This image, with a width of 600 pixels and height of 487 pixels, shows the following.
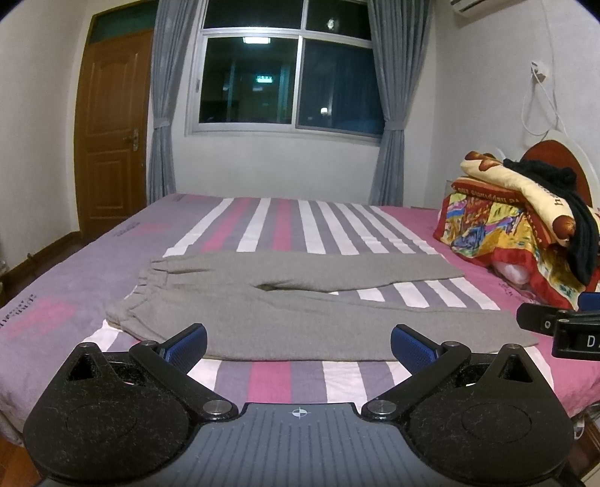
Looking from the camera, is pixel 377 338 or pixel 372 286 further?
pixel 372 286

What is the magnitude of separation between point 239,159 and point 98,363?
2153 mm

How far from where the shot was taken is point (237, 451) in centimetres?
4.6

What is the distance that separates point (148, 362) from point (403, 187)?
2.360m

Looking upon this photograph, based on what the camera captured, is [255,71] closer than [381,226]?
No

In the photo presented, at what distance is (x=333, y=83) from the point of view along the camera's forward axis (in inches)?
75.45

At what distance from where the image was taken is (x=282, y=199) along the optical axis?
1.486 metres

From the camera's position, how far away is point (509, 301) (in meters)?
0.617

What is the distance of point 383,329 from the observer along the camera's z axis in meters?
0.487

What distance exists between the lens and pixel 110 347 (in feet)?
1.198

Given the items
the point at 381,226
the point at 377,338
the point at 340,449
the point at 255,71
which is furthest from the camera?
the point at 255,71

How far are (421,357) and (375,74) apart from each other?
2455 millimetres

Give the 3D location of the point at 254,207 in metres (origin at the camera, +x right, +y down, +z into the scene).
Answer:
(-0.217, -0.248, 1.286)

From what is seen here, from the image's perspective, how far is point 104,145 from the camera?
5.777ft

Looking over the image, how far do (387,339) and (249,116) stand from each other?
203.0 cm

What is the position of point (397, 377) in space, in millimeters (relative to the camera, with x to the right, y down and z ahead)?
(141, 172, 372)

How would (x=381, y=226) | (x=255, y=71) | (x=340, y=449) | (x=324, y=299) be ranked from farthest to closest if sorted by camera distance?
(x=255, y=71) > (x=381, y=226) > (x=324, y=299) > (x=340, y=449)

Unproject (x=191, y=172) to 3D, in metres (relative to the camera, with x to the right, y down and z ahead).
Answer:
(-0.847, -0.680, 1.996)

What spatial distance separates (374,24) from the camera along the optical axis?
62.98 inches

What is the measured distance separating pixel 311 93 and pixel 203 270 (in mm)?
1887

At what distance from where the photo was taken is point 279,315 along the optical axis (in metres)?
0.505

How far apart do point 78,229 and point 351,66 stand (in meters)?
2.765

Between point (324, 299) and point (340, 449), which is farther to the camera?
point (324, 299)
